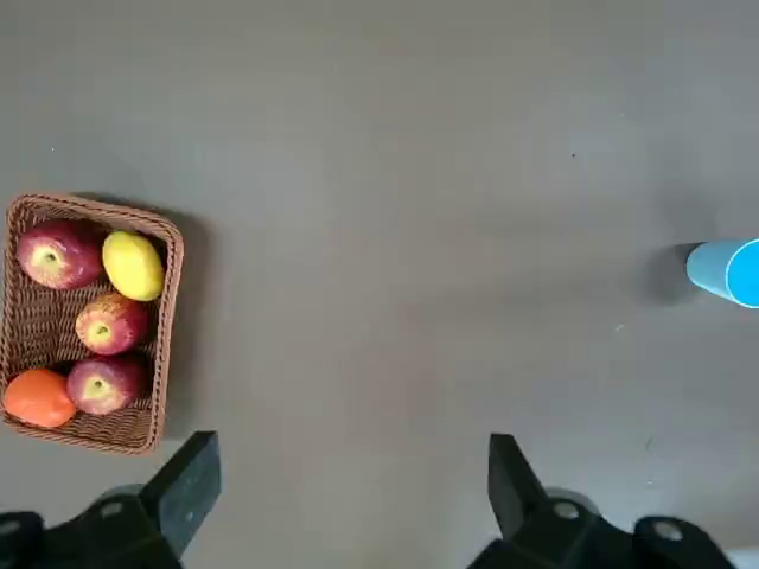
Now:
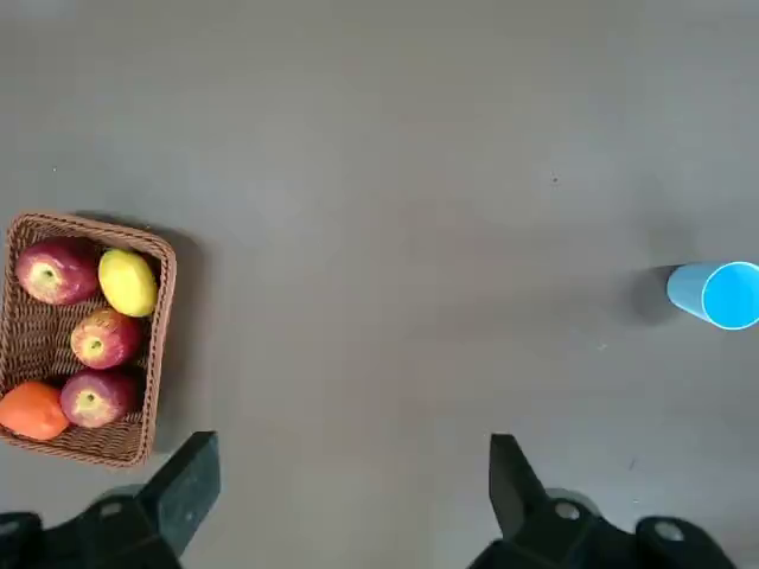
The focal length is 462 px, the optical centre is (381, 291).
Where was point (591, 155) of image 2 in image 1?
[611, 130]
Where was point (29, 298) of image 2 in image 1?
[31, 282]
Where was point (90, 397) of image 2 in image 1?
[98, 384]
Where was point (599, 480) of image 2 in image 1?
[614, 461]
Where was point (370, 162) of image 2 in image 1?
[382, 139]
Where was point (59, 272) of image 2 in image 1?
[62, 255]
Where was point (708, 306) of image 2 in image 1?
[732, 285]
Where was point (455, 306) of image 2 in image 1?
[470, 287]
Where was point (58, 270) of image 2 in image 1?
[61, 253]
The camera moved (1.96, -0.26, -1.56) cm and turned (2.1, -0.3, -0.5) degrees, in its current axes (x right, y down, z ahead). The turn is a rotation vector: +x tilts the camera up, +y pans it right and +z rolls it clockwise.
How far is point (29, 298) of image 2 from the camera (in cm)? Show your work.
Same point in image 1: (31, 282)
Lens distortion: small
With the camera's turn undone = (31, 282) rotated by (-2.1, 0.3, 0.5) degrees = (35, 296)
Disparity in x = 35 - 29 = 6 px, too small to triangulate
Depth: about 55.4 cm
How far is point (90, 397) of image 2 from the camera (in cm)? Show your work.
Same point in image 1: (98, 384)
Lens distortion: small
With the camera's turn undone = (98, 384) rotated by (-2.1, 0.3, 0.5) degrees = (98, 399)
Disparity in x = 98 - 90 = 8 px, too small to triangulate
Depth: about 54.4 cm
